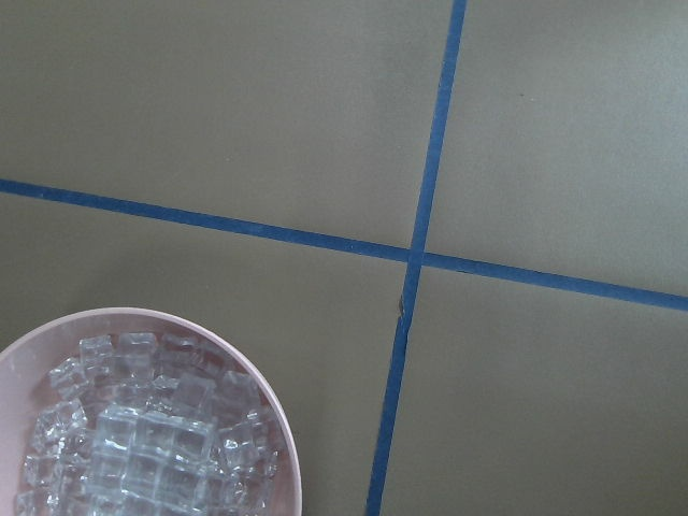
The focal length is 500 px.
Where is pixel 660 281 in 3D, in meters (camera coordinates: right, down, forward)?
(0.227, 0.018, 0.357)

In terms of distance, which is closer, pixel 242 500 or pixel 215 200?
pixel 242 500

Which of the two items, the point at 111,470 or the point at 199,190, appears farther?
the point at 199,190

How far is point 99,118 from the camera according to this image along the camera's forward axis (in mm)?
386

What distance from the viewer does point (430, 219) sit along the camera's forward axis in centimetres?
36.8

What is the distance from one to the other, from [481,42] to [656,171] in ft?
0.53

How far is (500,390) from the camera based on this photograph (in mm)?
355

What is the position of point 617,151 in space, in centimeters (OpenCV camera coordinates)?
(20.1, -7.8, 36.7)

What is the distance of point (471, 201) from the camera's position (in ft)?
1.21

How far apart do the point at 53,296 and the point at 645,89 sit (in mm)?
471

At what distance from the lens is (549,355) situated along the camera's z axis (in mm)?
355

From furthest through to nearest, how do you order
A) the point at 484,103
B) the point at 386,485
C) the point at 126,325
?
the point at 484,103 → the point at 386,485 → the point at 126,325

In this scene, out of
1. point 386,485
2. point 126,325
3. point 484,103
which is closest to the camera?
point 126,325

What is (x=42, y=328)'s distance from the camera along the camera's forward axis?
0.28 meters

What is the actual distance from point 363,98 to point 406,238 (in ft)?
0.37

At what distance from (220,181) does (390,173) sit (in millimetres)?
129

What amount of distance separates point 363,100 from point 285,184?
8.8 cm

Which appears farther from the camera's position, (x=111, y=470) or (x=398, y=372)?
(x=398, y=372)

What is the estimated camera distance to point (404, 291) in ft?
1.19

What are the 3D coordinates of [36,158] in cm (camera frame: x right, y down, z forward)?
(-24.0, -7.6, 38.5)

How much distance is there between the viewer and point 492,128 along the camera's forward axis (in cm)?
37.2

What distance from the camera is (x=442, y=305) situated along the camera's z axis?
362 millimetres

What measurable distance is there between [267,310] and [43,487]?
17.9 cm
